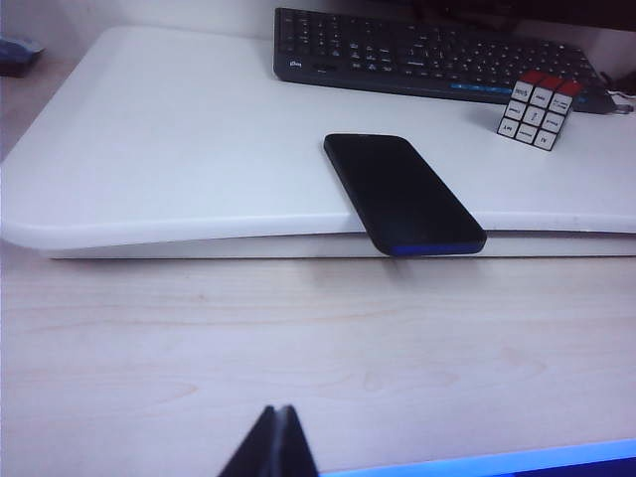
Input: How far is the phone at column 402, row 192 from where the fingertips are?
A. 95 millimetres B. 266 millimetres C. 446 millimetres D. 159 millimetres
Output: B. 266 millimetres
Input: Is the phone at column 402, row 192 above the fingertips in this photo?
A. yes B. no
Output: A. yes
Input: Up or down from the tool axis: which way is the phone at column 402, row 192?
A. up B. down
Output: B. down
